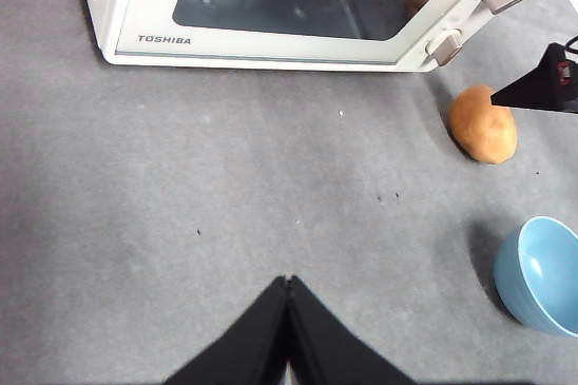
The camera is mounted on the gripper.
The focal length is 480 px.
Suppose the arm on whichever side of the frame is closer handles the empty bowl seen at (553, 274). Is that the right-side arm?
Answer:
yes
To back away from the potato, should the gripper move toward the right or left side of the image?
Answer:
left
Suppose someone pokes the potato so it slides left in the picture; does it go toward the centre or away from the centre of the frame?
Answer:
toward the centre
